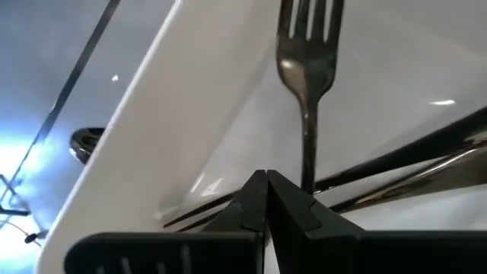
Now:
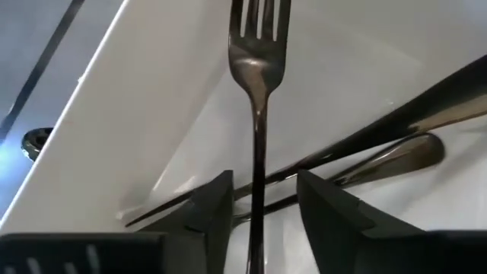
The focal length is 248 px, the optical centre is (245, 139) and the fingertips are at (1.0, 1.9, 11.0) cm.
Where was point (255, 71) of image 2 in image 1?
[304, 74]
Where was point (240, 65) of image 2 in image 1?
[288, 67]
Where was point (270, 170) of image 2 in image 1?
[318, 174]
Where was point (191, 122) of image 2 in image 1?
[230, 124]
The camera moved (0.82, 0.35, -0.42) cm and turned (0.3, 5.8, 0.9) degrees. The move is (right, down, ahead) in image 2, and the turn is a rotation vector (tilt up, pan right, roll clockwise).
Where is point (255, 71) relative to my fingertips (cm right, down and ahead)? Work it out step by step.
Same point in image 1: (304, 74)
Lens distortion: small
Corrected for the turn = (304, 74) rotated by (-0.3, -5.8, -0.9) degrees = (277, 76)
Disparity in x = 277 − 255 = 22 px
Pixels from centre = 277 − 245 = 32 px
Depth = (focal length × move right − pixels from centre × move ahead) / disparity = (248 × 0.82 − 32 × (-0.42)) / 22 = (203.36 − (-13.44)) / 22 = 216.8 / 22 = 9.9 cm
Right of the camera = (x − centre x) × depth / focal length = (255 − 245) × 9.9 / 248 = 0.4 cm
Down from the camera = (y − centre y) × depth / focal length = (71 − 139) × 9.9 / 248 = -2.7 cm
From the fingertips = (right, down, depth) − fingertips = (0.4, -2.7, 9.9) − (1.0, 1.9, 11.0) = (-0.6, -4.6, -1.1) cm
Between the fingers? no
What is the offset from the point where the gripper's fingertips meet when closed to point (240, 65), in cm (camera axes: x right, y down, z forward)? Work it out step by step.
Same point in image 1: (288, 67)
Lens distortion: small
Corrected for the turn = (288, 67) rotated by (-0.3, -5.8, -0.9) degrees = (261, 69)
Disparity in x = 261 − 240 = 21 px
Pixels from centre = 261 − 245 = 16 px
Depth = (focal length × move right − pixels from centre × move ahead) / disparity = (248 × 0.82 − 16 × (-0.42)) / 21 = (203.36 − (-6.72)) / 21 = 210.08 / 21 = 10.0 cm
Right of the camera = (x − centre x) × depth / focal length = (240 − 245) × 10.0 / 248 = -0.2 cm
Down from the camera = (y − centre y) × depth / focal length = (65 − 139) × 10.0 / 248 = -3.0 cm
From the fingertips = (right, down, depth) − fingertips = (-0.2, -3.0, 10.0) − (1.0, 1.9, 11.0) = (-1.2, -4.9, -1.0) cm
Between the fingers? no
